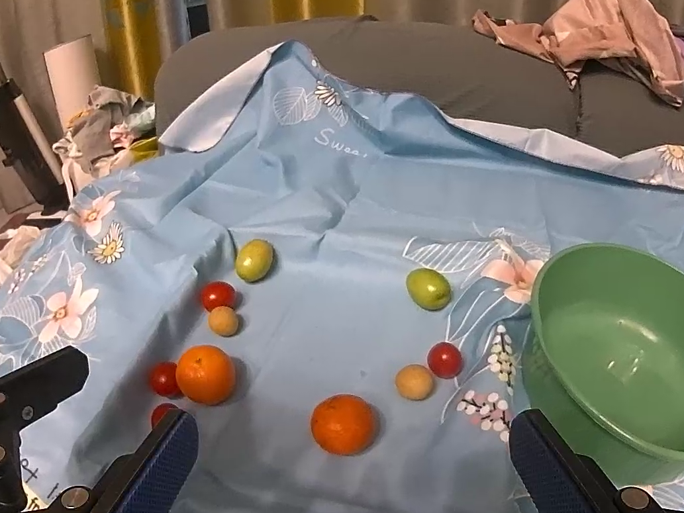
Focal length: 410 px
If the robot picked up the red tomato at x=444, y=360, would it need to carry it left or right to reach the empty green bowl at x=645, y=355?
right
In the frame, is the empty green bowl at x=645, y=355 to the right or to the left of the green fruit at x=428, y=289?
right
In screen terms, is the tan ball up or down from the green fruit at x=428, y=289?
down
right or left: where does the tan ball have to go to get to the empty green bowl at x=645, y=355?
right
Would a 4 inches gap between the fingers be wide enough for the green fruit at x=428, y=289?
yep
